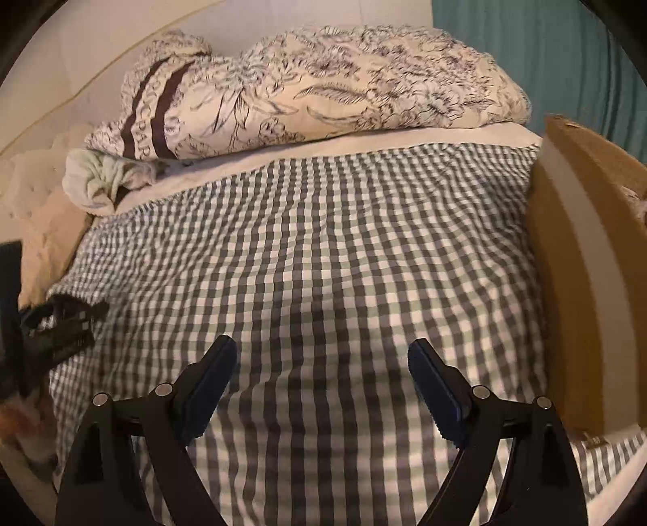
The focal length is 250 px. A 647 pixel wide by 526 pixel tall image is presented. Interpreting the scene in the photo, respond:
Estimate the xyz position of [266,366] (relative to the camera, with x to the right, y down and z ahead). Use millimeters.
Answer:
(-47, 77, 190)

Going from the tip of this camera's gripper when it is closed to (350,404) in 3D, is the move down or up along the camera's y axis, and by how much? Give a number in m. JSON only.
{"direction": "down", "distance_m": 0.059}

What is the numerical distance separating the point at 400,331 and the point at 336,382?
6.5 centimetres

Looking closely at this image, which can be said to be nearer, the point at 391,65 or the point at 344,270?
the point at 344,270

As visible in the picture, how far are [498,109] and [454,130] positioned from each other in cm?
17.1

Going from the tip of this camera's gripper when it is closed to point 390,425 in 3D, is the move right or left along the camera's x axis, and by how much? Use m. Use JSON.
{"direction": "right", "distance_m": 0.046}

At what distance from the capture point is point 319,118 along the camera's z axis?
385 mm

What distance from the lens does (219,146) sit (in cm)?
40.6

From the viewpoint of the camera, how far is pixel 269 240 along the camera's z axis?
281 mm

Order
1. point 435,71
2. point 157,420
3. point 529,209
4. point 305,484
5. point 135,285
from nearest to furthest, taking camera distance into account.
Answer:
point 157,420 → point 305,484 → point 529,209 → point 135,285 → point 435,71

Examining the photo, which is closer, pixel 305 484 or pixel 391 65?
pixel 305 484

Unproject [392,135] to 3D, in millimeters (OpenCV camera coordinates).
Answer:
(136, -270, 429)

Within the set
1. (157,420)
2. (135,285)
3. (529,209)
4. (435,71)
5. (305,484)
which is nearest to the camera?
(157,420)

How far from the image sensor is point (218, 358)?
93 millimetres

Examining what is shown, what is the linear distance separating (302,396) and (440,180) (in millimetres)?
315

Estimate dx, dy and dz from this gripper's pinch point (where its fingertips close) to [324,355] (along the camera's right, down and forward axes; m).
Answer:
(0.000, 0.029, 0.057)

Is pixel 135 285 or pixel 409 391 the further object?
pixel 135 285

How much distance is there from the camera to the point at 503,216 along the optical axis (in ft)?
0.812

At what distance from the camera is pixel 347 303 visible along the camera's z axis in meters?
0.214

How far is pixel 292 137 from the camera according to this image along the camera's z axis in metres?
0.415

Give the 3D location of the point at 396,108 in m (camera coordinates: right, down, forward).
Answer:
(0.136, -0.307, 0.382)

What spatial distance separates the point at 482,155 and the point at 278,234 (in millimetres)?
344

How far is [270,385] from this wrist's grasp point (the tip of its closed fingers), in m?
0.079

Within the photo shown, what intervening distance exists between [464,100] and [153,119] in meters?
0.652

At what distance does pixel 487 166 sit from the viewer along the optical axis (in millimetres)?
303

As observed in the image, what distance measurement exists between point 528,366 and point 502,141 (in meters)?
0.497

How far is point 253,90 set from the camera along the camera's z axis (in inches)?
13.85
